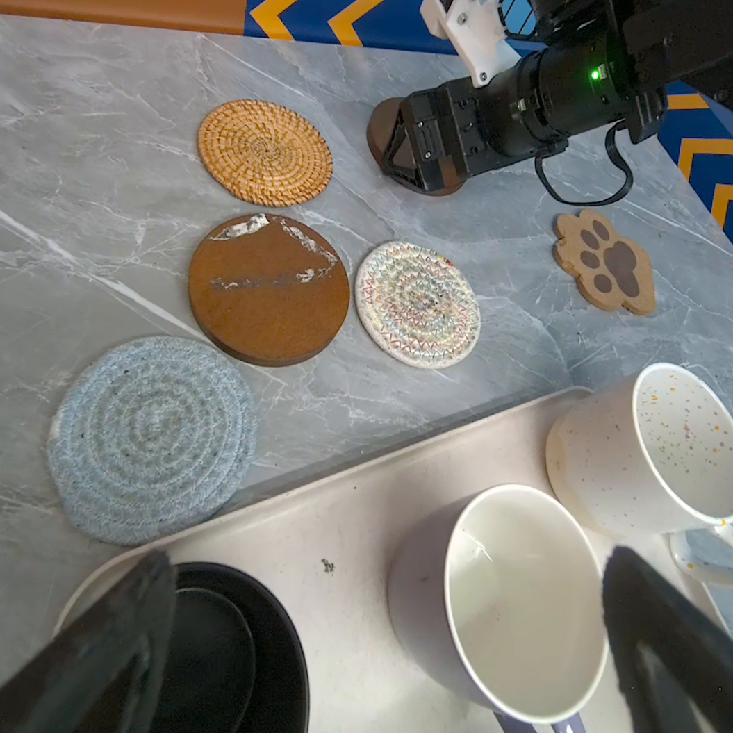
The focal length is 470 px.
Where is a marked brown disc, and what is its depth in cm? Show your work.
Location: (271, 293)
Endpoints: (207, 234), (327, 344)
Apparent size = √((327 - 207)² + (344 - 234)²) = 163 px
True size ≈ 10.9 cm
Depth = focal length · true size / apparent size = 470 · 10.9 / 163 = 31.4 cm
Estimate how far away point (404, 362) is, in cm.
34.3
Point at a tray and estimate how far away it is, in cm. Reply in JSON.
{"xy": [313, 539], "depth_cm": 26.8}
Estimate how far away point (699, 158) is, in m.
0.69
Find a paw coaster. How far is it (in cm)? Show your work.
Location: (609, 264)
Endpoints: (555, 224), (655, 307)
Apparent size = √((655 - 555)² + (307 - 224)²) = 130 px
True size ≈ 12.9 cm
Depth = focal length · true size / apparent size = 470 · 12.9 / 130 = 46.6 cm
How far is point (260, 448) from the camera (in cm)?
28.4
